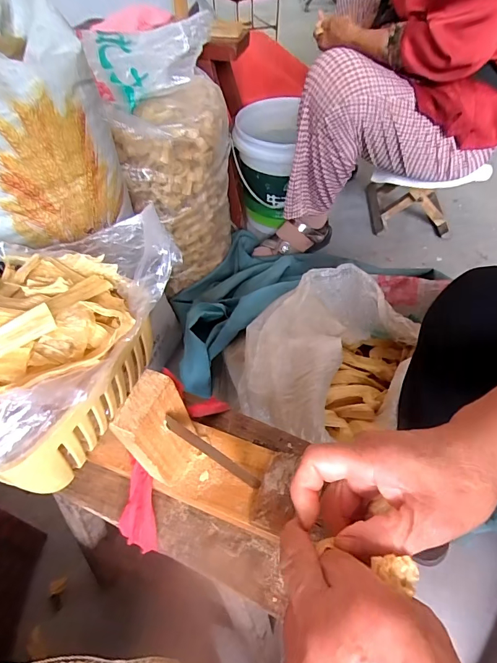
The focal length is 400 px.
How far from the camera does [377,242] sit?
1.063 metres

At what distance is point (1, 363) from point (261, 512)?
0.682 ft

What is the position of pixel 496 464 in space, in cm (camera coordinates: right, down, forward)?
(14.2, 7.6, 22.2)

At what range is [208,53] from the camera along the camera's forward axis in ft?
2.741

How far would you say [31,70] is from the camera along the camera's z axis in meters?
0.400

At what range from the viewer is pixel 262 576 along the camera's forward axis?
28.8 cm

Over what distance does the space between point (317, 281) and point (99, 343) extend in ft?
1.349

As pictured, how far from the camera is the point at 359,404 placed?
543 millimetres

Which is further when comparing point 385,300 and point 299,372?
point 385,300

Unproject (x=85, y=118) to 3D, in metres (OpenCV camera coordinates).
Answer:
(-0.182, -0.239, 0.453)

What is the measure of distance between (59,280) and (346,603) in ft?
0.949

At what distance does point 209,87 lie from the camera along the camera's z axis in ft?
2.493

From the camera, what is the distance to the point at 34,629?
0.555 metres

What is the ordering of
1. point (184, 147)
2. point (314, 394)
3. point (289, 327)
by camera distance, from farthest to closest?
point (184, 147), point (289, 327), point (314, 394)

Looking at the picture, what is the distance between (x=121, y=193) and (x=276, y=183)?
51.4cm

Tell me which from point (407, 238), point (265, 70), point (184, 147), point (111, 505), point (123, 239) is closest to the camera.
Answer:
point (111, 505)

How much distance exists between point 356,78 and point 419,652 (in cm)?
74.2

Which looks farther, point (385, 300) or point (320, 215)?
point (320, 215)

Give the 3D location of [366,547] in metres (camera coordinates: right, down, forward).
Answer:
(0.063, 0.115, 0.209)

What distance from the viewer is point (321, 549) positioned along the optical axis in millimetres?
221

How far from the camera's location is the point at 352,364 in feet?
2.074

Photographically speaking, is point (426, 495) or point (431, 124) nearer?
point (426, 495)

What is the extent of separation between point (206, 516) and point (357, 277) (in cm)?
44.2
